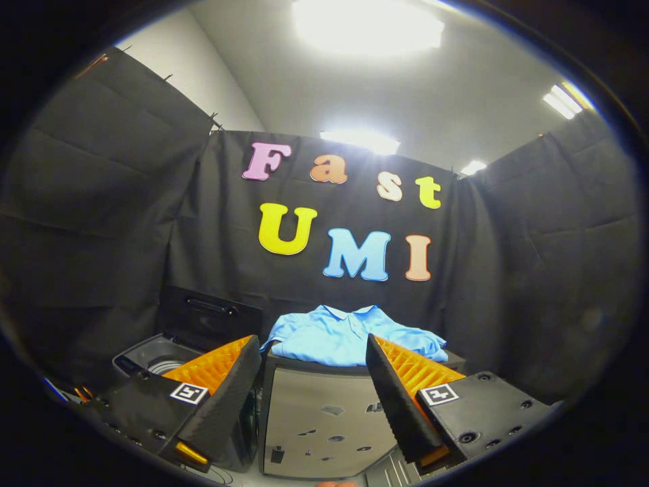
**Question:** Compute the depth of the light blue shirt at (347, 335) in camera coordinates.
**Answer:** Approx. 17.3 in

**Question:** I need the depth offset of the spot at pixel (220, 175) relative to the washing machine at (155, 355), please.
**Answer:** Approx. 28.2 in

**Question:** How much distance separates the camera from the spot at pixel (404, 279)?
**Answer:** Approx. 46.4 in

**Question:** How far does the camera sit from the spot at pixel (335, 293)?
**Answer:** Approx. 45.8 in

**Question:** Taking the spot at pixel (481, 272) as the reference, how far behind it is the spot at pixel (238, 172) in depth?
**Answer:** Approx. 10.0 in

**Question:** The light blue shirt at (347, 335) is how far from the spot at pixel (220, 175)?
**Answer:** Approx. 48.2 in

**Question:** Which has the larger depth value, the spot at pixel (267, 284) or the spot at pixel (431, 153)?
**Answer:** The spot at pixel (431, 153)

